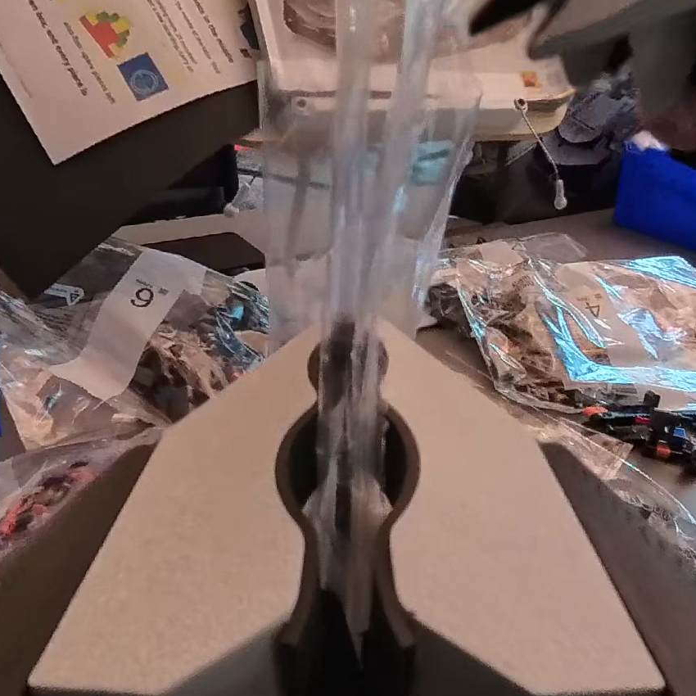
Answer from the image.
Q1. The point at (155, 347) and the point at (621, 619): which of them is farther from the lens?
A1. point at (155, 347)

Q2. distance camera the point at (374, 354)
Use inches. Digits only.
A2. 3.8

Q3. Camera distance of the point at (31, 178) (inches)? Digits only.
A3. 17.5

Q4. Say the depth of the point at (436, 172). Use inches. Digits only.
A4. 9.1

Q5. How far is the point at (220, 60) from me, looking through this camera (inches)? Digits only.
A5. 18.9

